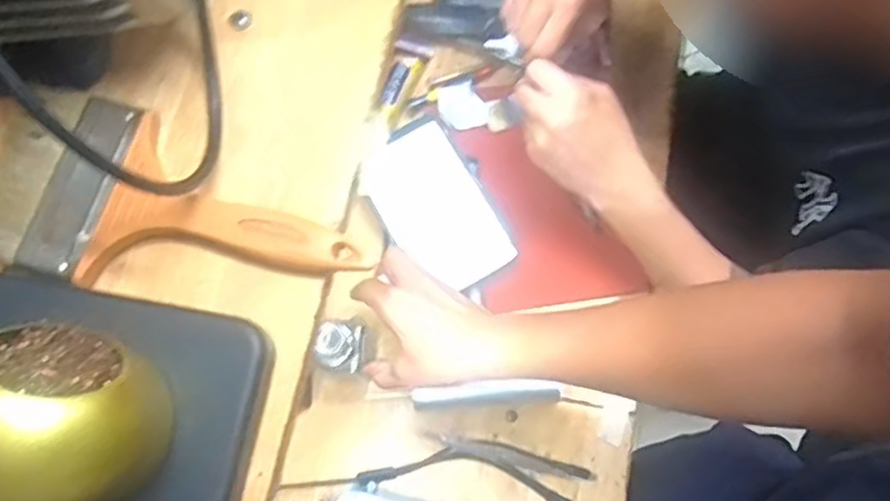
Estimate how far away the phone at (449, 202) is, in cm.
70.8
